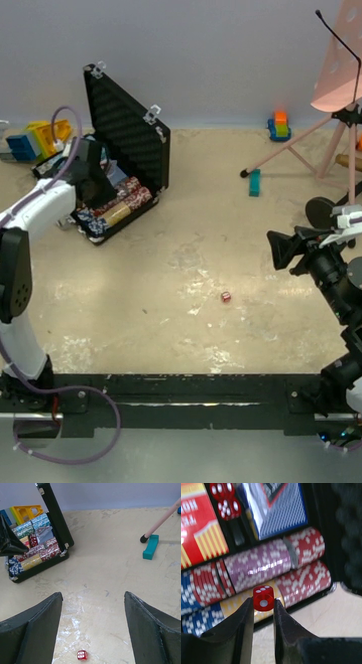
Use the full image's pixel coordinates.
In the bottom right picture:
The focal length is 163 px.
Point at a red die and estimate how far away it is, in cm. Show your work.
Pixel: (263, 598)
Endpoints: (263, 585), (263, 611)
Size in the image = 611 - 585 = 26 px
Physical size ≈ 2.3 cm
Distance from the camera = focal length * physical size / size in the image = 163 * 2.3 / 26 = 14.4 cm
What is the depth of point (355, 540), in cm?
18.7
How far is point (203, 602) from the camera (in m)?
0.159
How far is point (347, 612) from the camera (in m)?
0.297
